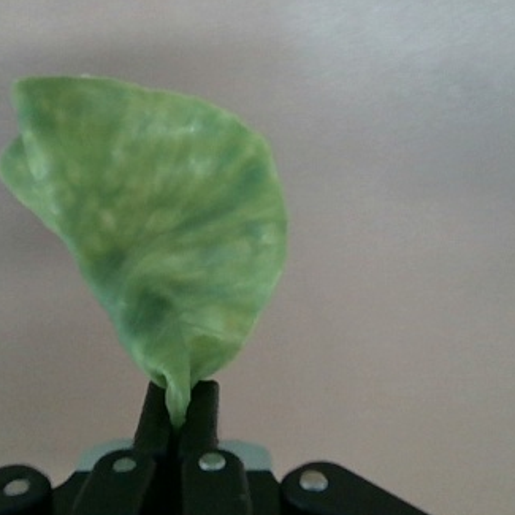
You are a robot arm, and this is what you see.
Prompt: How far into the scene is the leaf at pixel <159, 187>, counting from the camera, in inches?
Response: The estimated depth of the leaf at pixel <159, 187> from the camera is 7.0 in.

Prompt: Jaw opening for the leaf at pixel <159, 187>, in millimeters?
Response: From the image, the width of the leaf at pixel <159, 187> is estimated at 65 mm.

